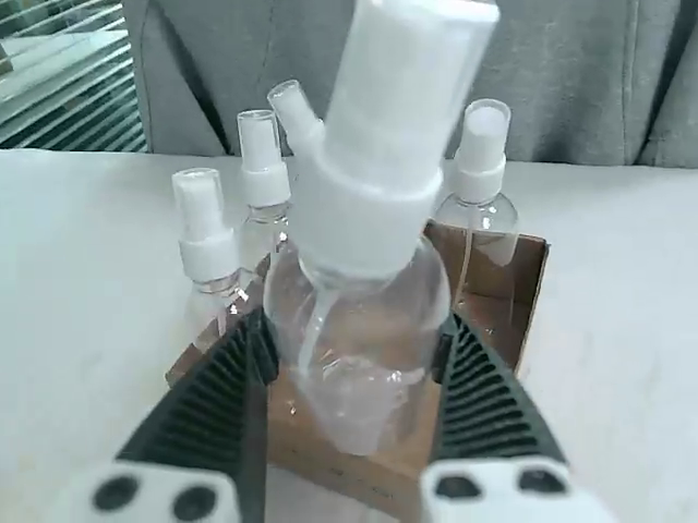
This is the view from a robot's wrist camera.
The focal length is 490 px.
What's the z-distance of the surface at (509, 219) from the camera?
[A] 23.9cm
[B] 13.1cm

A

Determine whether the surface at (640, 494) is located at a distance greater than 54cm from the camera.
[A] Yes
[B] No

B

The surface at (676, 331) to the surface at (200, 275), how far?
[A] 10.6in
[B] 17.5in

A

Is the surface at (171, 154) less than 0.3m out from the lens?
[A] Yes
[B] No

B

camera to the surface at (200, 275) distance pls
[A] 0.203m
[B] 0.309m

A

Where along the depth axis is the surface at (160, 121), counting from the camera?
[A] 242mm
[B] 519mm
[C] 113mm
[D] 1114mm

B

